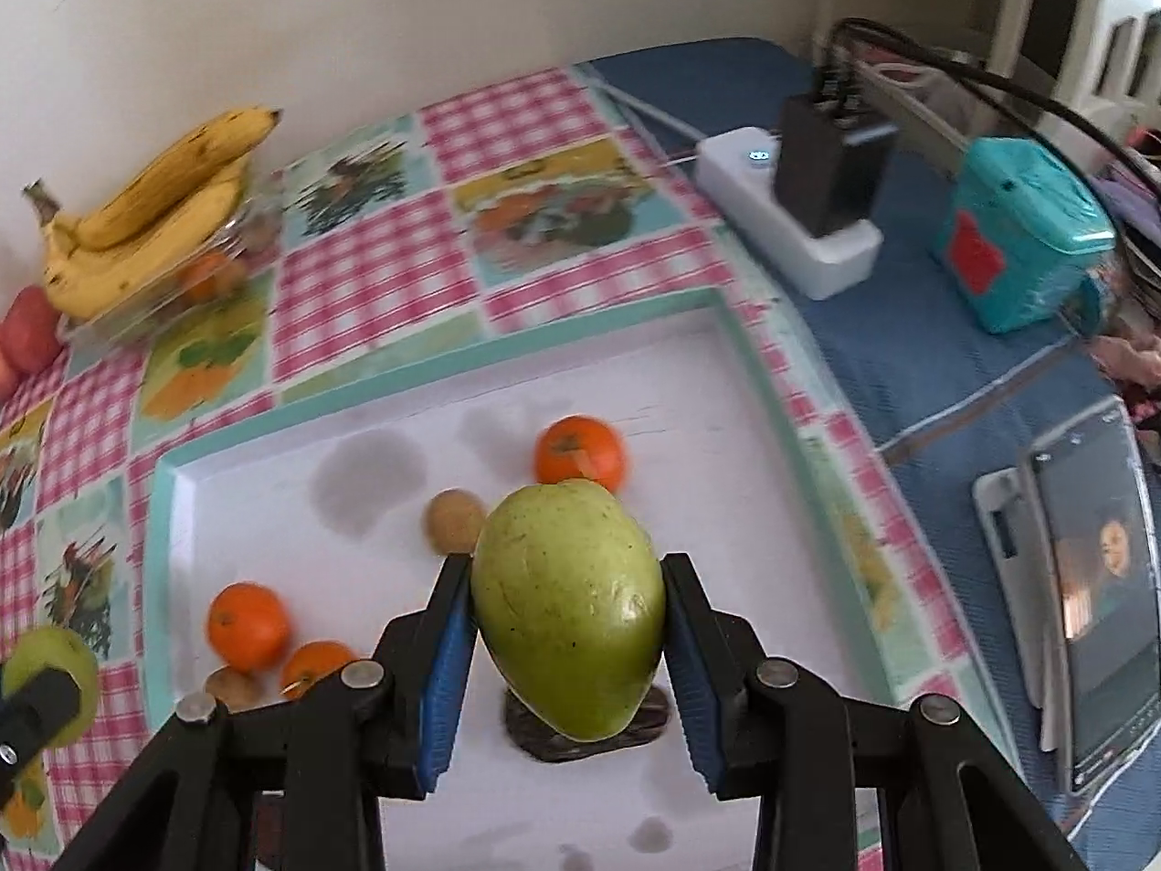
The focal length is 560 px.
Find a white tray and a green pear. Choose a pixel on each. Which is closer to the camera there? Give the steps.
White tray: pixel (308, 496), depth ≈ 24.6 cm
Green pear: pixel (566, 574), depth ≈ 9.6 cm
Comparison: 9.6 < 24.6
Closer to the camera: green pear
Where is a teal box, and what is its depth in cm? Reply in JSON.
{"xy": [1023, 232], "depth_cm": 18.6}
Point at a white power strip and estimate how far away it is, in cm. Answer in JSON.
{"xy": [734, 165], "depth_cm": 27.9}
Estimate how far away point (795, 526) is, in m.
0.207
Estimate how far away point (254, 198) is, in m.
0.300
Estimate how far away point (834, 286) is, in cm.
26.0
